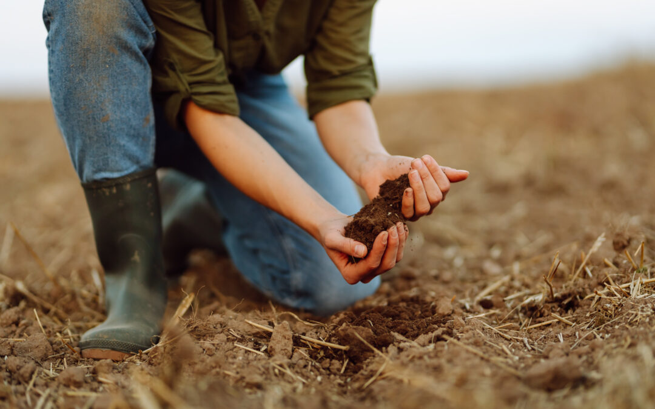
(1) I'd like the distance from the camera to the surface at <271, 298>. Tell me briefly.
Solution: Relative to the camera, the surface at <271, 298> sits at a depth of 1.41 metres.
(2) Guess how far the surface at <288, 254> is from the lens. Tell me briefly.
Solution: The surface at <288, 254> is at a depth of 1.38 metres.
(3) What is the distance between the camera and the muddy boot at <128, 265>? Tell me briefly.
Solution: The depth of the muddy boot at <128, 265> is 1.19 metres.
